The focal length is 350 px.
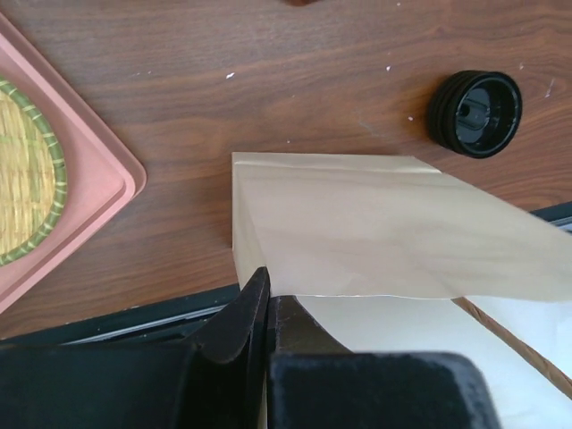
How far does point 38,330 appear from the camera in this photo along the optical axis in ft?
1.191

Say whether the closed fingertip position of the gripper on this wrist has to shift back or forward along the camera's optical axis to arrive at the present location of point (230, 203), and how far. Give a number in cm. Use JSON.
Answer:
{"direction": "forward", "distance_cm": 23.1}

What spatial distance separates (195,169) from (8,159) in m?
0.152

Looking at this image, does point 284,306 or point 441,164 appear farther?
point 441,164

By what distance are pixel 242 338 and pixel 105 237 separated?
329 millimetres

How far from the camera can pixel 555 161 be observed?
0.502 meters

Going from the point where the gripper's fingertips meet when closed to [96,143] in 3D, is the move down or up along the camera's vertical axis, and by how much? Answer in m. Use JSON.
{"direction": "up", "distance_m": 0.086}

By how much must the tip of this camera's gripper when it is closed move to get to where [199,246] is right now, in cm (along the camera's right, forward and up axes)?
(-9.4, 23.7, -0.8)

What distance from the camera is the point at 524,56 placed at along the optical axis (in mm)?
428

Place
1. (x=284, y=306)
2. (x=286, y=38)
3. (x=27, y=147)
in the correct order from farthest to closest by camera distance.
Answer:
(x=286, y=38) > (x=27, y=147) > (x=284, y=306)

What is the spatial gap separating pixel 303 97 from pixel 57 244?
28.1 centimetres

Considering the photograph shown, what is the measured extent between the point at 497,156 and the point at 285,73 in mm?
313

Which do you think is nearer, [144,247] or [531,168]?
[144,247]

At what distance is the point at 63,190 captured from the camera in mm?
288

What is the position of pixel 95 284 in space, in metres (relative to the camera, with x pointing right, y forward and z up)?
(-0.208, 0.365, -0.071)

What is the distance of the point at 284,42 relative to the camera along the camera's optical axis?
0.342 meters

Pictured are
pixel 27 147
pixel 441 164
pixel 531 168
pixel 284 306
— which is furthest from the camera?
pixel 531 168

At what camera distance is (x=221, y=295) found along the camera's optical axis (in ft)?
1.358

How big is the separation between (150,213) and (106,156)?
0.266ft

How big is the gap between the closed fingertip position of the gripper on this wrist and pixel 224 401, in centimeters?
9.6

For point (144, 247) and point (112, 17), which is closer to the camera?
point (112, 17)

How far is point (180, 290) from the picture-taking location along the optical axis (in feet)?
1.299

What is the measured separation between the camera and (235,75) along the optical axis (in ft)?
1.112

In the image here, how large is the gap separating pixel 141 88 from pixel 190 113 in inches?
1.88

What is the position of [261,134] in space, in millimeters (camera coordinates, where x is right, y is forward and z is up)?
(-32, 365, 87)

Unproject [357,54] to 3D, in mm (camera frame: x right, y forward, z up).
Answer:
(69, 367, 172)

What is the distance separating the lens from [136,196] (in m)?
0.347
